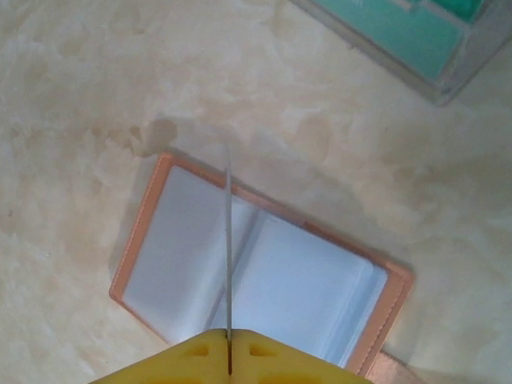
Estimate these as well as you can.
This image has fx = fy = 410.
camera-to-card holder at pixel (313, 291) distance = 8.0 in
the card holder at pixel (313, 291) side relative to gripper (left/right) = Right
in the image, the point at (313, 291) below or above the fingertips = Above
